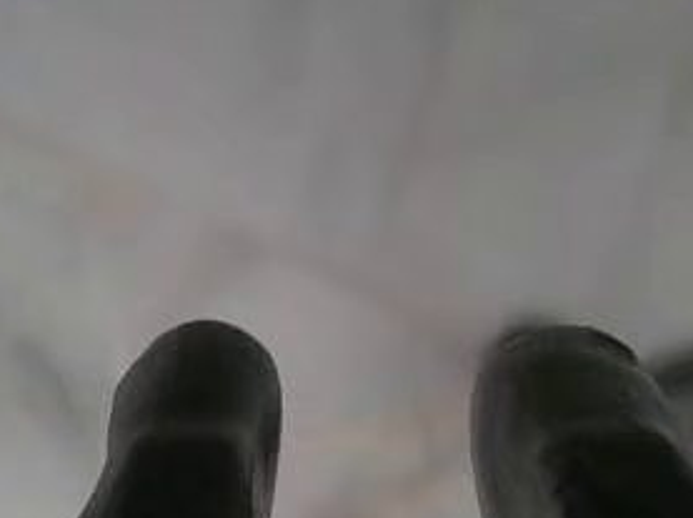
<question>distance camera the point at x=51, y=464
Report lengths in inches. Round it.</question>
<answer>25</answer>
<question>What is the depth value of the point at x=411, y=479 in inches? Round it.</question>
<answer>24</answer>
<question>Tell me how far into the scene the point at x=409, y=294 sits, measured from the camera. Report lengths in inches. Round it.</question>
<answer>24</answer>
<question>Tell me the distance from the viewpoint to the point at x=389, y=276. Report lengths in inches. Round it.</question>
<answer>24</answer>
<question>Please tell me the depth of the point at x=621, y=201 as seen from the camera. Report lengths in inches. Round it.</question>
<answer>24</answer>
